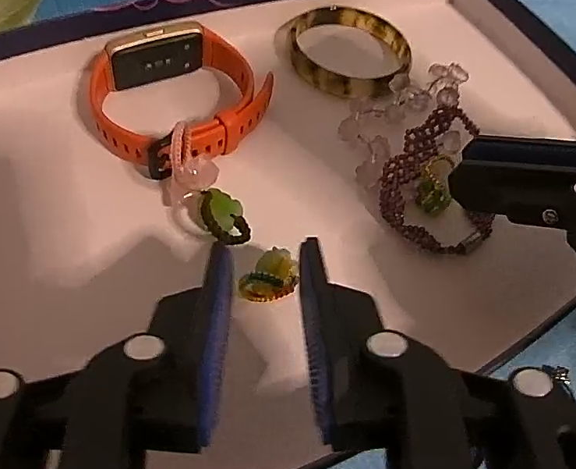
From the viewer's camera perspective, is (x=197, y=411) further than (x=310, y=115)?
No

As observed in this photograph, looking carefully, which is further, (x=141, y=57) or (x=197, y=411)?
(x=141, y=57)

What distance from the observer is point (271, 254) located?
0.15 meters

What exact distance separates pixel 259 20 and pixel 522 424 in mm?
205

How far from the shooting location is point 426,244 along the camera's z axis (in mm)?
168

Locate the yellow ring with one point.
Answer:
(270, 283)

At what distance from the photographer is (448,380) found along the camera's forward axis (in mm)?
75

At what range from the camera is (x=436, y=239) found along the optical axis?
16.9 cm

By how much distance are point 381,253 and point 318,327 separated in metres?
0.08

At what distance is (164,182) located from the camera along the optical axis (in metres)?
0.17

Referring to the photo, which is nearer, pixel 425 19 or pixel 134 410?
pixel 134 410

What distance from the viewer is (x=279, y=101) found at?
19.8 cm

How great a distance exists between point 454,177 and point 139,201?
0.359 feet

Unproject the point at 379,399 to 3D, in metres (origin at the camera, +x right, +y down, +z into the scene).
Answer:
(0.015, 0.028, 0.076)

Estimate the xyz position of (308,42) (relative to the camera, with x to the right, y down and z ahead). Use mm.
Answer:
(10, -92, 219)

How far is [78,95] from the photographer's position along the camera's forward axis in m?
0.18

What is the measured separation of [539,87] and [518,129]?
0.04 meters

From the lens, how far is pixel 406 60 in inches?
8.35

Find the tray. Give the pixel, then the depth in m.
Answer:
(1, 129), 0.169 m
